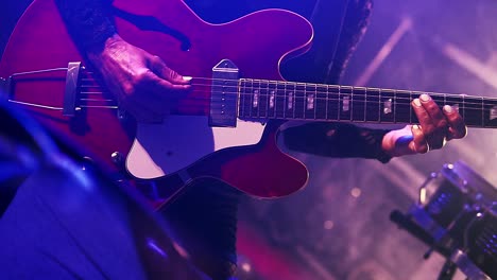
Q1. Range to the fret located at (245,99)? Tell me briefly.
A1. Approximately 779 mm.

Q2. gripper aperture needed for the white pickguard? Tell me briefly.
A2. 73 mm

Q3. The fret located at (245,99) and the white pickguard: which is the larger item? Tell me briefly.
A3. Larger one: the white pickguard.

